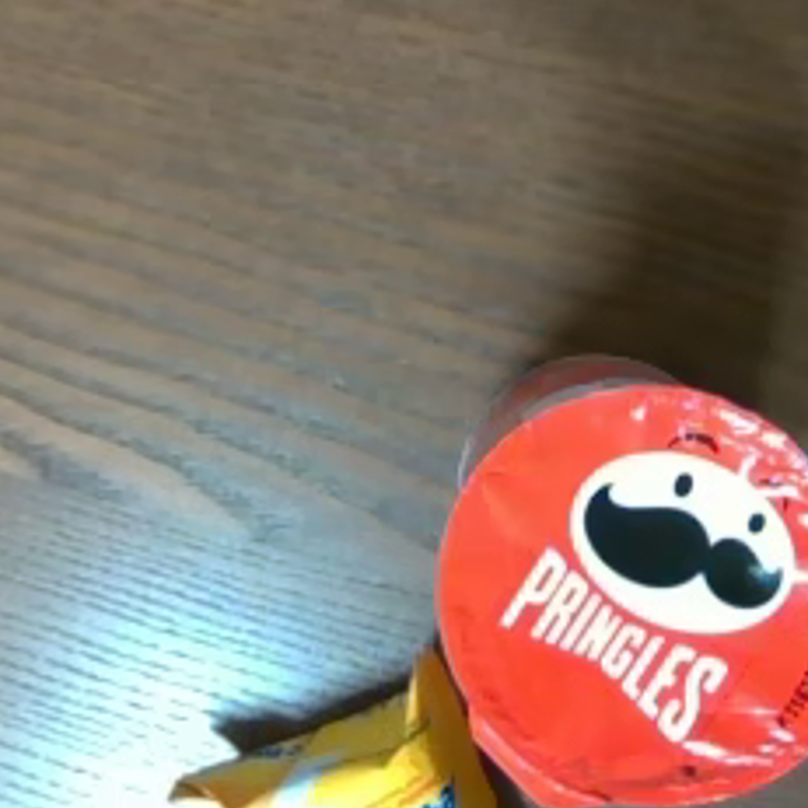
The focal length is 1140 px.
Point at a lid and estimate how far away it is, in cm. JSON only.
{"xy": [652, 550], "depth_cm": 19.0}
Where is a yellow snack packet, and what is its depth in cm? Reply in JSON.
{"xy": [358, 806], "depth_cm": 26.3}
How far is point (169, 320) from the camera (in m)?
0.30
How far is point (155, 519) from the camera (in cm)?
30.2
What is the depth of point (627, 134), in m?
0.29
